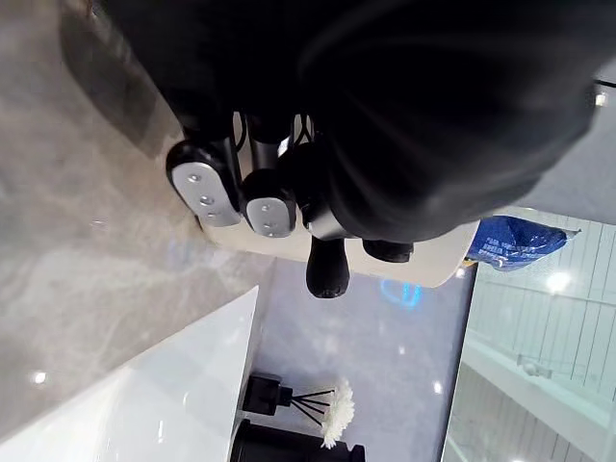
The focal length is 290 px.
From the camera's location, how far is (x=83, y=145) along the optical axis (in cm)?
9.6

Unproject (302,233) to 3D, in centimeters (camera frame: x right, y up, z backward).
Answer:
(-0.8, 0.5, -17.7)

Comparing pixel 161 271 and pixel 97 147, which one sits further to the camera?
pixel 161 271

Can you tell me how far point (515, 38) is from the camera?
4.2 cm

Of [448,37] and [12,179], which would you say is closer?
[448,37]

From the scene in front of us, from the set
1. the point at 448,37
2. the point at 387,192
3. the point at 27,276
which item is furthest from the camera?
the point at 27,276

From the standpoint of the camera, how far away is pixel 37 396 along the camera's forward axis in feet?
0.353

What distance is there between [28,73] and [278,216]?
78 millimetres

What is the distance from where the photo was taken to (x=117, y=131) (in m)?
0.108

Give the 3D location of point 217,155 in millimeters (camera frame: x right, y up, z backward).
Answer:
(-31, 27, -89)

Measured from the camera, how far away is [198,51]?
6.0 cm

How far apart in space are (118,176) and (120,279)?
0.048 meters

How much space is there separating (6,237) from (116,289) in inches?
2.19

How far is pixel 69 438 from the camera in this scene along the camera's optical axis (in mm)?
219

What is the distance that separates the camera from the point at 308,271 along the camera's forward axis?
127 mm

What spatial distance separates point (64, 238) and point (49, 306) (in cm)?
2.6

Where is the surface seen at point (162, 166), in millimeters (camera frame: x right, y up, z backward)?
(-73, 36, -136)

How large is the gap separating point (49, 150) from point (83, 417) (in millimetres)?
244

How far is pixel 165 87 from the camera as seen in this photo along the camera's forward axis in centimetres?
6.8

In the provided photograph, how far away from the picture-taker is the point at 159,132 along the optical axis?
0.421ft

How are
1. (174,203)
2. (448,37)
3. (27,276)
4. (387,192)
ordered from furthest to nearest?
(174,203)
(27,276)
(387,192)
(448,37)
